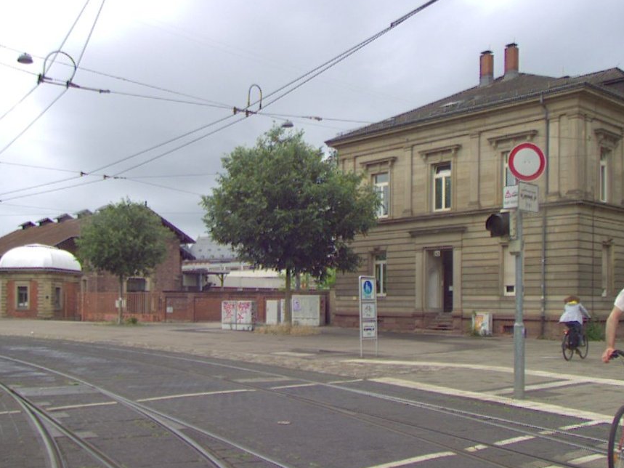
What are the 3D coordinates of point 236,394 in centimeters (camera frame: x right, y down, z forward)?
(-124, 253, 1156)

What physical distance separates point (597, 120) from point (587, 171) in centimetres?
230

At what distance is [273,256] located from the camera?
31659mm

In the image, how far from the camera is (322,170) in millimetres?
32198

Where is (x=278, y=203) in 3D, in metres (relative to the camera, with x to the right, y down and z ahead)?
(-1.50, -1.22, 31.35)

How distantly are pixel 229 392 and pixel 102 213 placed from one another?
2974 cm

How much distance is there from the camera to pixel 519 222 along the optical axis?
31.8 m

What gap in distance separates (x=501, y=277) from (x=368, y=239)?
7582 mm

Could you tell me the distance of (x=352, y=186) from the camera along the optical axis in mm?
33328

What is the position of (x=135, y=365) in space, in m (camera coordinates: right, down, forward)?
(-4.43, 3.15, 17.54)

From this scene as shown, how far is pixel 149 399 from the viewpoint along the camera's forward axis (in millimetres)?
10934

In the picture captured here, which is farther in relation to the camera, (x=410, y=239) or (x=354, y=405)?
(x=410, y=239)

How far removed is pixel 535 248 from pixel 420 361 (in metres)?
13.4

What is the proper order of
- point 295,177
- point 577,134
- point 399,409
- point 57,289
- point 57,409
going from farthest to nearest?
point 57,289, point 295,177, point 577,134, point 399,409, point 57,409

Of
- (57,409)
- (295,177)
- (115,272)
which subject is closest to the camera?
(57,409)

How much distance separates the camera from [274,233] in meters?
31.3

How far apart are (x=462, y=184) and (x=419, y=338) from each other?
7177mm

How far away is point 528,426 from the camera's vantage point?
9.17m

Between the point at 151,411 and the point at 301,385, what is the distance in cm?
410

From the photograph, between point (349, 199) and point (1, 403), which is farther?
point (349, 199)

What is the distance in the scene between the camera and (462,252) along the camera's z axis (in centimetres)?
3358

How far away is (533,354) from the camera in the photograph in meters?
22.3

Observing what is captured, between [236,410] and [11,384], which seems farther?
[11,384]
